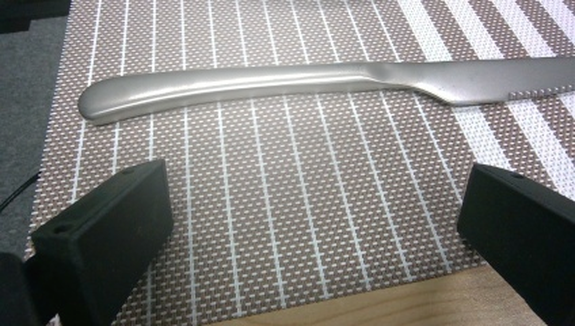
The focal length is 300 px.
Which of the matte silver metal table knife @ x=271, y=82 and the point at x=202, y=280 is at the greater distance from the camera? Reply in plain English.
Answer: Comparing the matte silver metal table knife @ x=271, y=82 with the point at x=202, y=280, the object at greater depth is the matte silver metal table knife @ x=271, y=82.
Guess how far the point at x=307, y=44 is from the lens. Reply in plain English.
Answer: Along the camera's viewing axis, the point at x=307, y=44 is 12.8 centimetres out.
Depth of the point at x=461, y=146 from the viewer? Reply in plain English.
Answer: Seen from the camera, the point at x=461, y=146 lies at a depth of 10.7 centimetres.
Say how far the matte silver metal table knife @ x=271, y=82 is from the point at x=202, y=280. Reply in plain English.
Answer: The actual distance between the matte silver metal table knife @ x=271, y=82 and the point at x=202, y=280 is close to 7.3 centimetres.
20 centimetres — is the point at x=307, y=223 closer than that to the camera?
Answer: Yes.
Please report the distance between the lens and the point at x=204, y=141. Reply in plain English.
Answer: The camera sees the point at x=204, y=141 at a depth of 10.7 centimetres.
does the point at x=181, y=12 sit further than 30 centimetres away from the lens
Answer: No.
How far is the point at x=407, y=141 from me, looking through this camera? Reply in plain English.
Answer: The z-distance from the camera to the point at x=407, y=141 is 10.8 centimetres.
